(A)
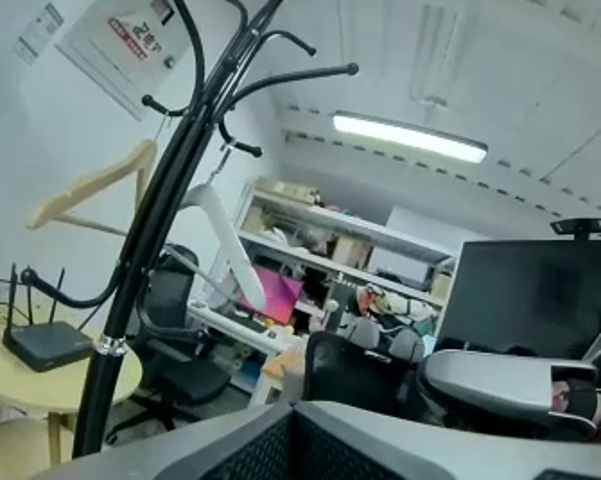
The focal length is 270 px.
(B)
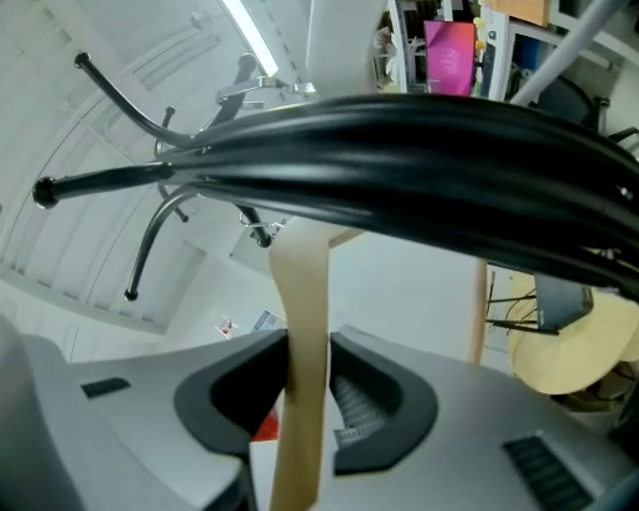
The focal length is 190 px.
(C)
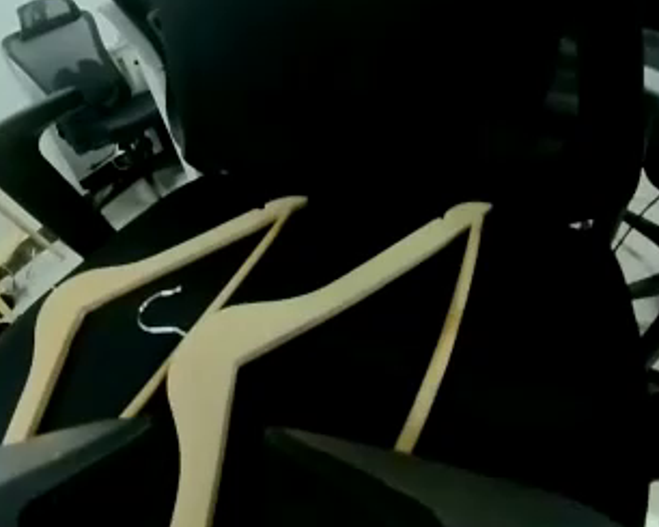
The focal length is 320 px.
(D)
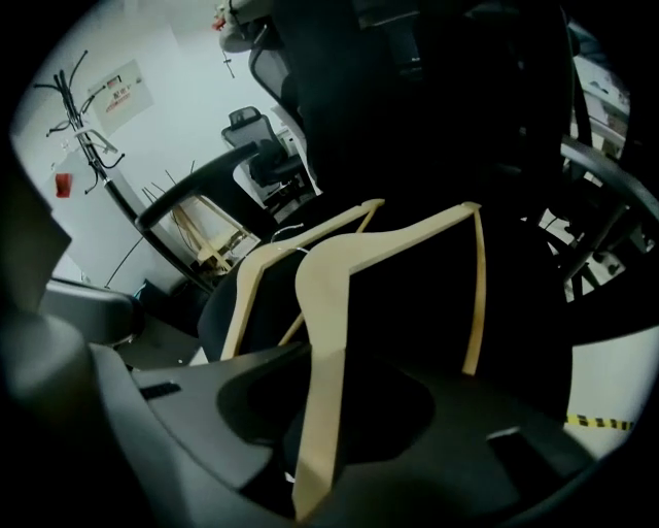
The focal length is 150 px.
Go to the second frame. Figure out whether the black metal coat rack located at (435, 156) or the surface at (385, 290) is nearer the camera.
The black metal coat rack located at (435, 156)
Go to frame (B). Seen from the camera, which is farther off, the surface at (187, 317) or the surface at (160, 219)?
The surface at (187, 317)
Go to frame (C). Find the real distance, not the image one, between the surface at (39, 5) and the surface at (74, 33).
23 cm
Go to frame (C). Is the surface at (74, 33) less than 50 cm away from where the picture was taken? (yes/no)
No
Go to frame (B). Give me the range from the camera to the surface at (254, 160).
9 cm
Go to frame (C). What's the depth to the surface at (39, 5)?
84 cm
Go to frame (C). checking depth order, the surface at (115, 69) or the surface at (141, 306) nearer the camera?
The surface at (141, 306)
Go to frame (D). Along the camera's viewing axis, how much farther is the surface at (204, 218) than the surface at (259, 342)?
99 cm
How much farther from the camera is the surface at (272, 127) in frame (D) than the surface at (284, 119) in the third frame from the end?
122 cm
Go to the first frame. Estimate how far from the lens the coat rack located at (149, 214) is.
35 cm
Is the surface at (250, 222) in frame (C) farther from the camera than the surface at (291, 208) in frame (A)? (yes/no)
No
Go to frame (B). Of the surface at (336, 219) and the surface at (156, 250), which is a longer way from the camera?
The surface at (156, 250)
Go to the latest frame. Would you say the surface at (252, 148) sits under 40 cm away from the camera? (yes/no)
Yes
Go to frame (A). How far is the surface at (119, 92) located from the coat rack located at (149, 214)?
94 cm
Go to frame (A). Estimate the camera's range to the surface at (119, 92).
90 cm
